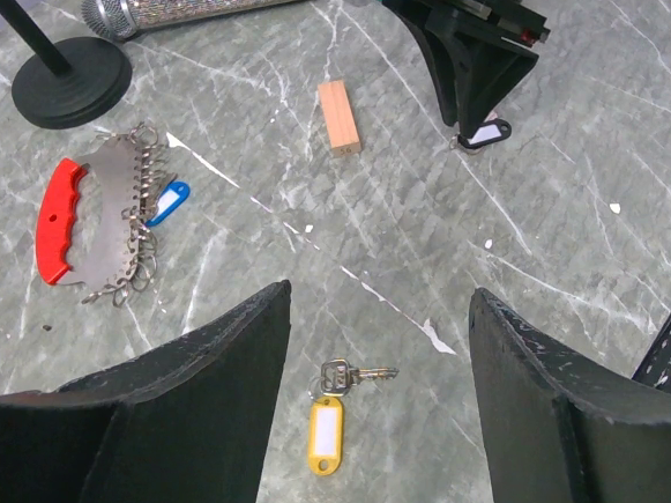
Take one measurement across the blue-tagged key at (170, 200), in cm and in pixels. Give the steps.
Actual size ≈ 4.6 cm
Edge pixels: (149, 226), (184, 183)
Apparent size = sqrt((184 - 149)^2 + (226 - 183)^2) = 55 px
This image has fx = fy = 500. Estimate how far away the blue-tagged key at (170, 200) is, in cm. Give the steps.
Distance from the camera = focal length * actual size / apparent size = 500 * 4.6 / 55 = 41.8 cm
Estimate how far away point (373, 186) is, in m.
0.417
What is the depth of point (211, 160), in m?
0.440
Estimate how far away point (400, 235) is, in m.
0.395
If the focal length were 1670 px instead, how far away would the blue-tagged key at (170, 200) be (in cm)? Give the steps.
Distance from the camera = focal length * actual size / apparent size = 1670 * 4.6 / 55 = 139.7 cm
